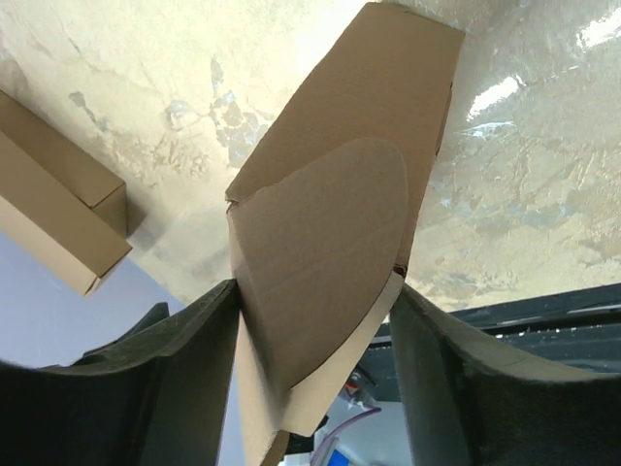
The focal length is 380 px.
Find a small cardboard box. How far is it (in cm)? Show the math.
Position in the image: (326, 194)
Edges: (229, 211), (408, 258)
Apparent size = sqrt((408 - 229)^2 + (258 - 211)^2) = 185 px
True size: about 6.6 cm
Distance from the camera = focal length * true size / apparent size = 380 * 6.6 / 185 = 13.6 cm
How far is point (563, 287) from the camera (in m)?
0.314
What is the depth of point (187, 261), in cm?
64.0
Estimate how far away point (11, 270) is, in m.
0.682
